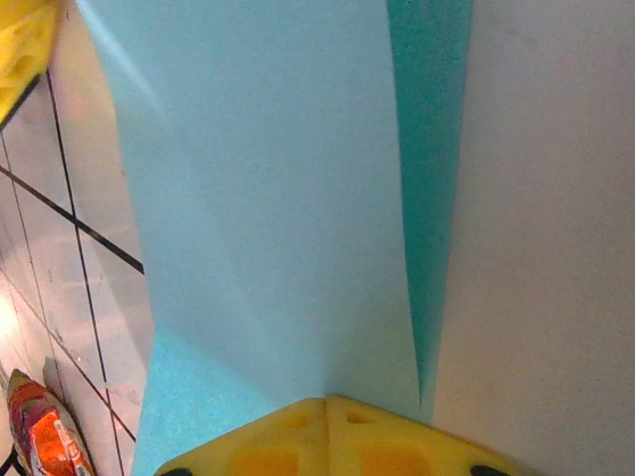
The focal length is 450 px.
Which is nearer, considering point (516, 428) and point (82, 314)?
point (516, 428)

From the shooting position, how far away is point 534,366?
57 mm

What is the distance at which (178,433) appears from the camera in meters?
0.138

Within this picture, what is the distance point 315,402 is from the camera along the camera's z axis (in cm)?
8.5

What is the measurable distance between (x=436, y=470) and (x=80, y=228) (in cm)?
16.5

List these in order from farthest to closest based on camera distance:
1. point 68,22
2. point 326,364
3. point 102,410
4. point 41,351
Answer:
1. point 41,351
2. point 102,410
3. point 68,22
4. point 326,364

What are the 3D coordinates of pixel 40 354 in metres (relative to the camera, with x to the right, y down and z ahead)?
(-0.208, 0.088, 0.332)

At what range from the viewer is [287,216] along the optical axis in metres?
0.082

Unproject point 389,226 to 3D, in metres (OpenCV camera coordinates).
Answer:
(0.011, -0.002, 0.066)

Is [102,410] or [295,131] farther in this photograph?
[102,410]

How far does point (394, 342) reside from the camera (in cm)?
7.2

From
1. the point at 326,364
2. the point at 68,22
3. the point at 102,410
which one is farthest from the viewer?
the point at 102,410

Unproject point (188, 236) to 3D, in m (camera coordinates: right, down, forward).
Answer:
(-0.032, 0.000, 0.111)

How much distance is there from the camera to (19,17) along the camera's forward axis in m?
0.124

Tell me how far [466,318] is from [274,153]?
42 mm

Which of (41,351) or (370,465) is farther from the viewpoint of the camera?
(41,351)

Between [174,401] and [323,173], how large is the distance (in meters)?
0.099

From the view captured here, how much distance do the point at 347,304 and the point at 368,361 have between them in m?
0.011

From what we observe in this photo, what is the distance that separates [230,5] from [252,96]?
1.5 cm

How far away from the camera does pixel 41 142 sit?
0.184 metres

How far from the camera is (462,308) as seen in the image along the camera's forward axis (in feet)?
0.202

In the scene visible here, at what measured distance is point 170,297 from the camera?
0.128 metres
